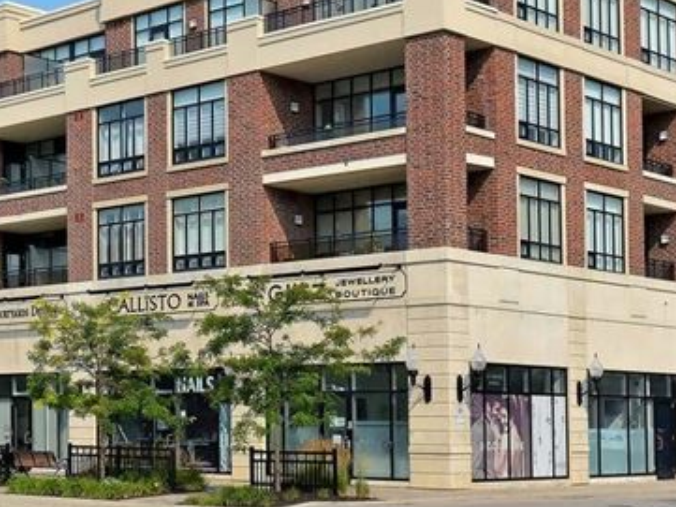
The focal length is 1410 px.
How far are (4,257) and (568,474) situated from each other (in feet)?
76.4

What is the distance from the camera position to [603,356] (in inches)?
1697

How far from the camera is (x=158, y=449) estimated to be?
3696 centimetres

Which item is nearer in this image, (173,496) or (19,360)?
(173,496)

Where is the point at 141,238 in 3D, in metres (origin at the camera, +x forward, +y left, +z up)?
(45.97, 6.41, 0.49)

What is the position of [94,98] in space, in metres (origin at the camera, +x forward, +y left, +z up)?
(47.88, 8.26, 5.27)

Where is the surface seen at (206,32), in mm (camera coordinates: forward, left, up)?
(44775, 4156, 7004)

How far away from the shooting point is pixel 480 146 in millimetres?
39305

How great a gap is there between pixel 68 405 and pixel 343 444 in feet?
27.2

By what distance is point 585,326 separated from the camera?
139 ft

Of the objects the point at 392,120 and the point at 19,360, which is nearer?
the point at 392,120

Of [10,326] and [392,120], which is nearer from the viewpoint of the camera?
[392,120]

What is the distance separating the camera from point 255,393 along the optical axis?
31.3m

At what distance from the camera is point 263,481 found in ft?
120

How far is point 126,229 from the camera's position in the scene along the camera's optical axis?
4650 centimetres

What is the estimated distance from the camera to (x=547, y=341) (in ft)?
135

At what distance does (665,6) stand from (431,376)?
17330 millimetres

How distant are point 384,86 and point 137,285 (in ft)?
34.5

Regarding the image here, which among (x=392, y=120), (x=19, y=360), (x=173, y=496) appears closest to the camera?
(x=173, y=496)

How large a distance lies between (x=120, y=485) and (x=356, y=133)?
501 inches

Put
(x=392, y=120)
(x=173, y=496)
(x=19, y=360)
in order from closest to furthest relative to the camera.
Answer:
(x=173, y=496)
(x=392, y=120)
(x=19, y=360)

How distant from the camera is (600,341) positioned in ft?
141

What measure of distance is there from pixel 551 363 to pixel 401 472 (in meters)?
5.79
